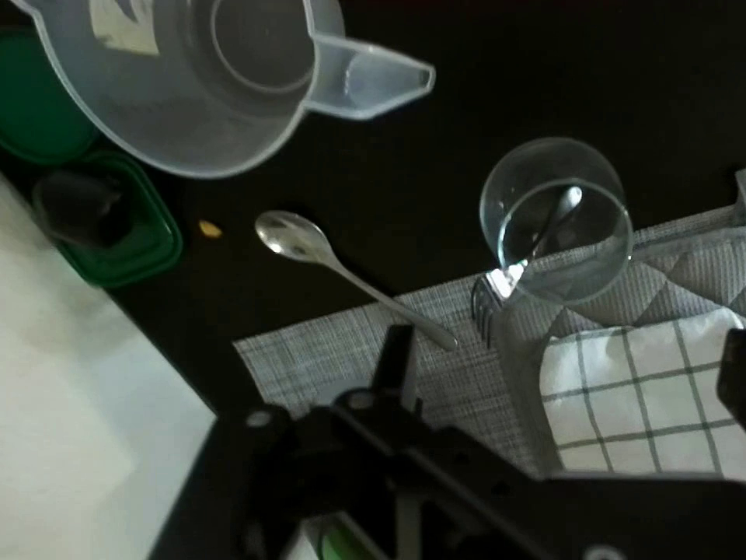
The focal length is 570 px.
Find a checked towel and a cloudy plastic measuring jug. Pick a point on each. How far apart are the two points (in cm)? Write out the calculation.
Checked towel: at (640, 397), depth ≈ 39.2 cm
Cloudy plastic measuring jug: at (182, 124), depth ≈ 31.7 cm
Difference across the image ≈ 32.5 cm
Depth difference = 39.2 − 31.7 = 7.5 cm
Straight-line distance = √(difference across the image² + depth difference²) = √(32.5² + 7.5²) = 33.4 cm
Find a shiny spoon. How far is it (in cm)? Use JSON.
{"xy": [305, 243], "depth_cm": 40.8}
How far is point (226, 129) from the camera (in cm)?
34.0
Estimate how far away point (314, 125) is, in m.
0.39
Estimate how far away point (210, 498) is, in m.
0.09
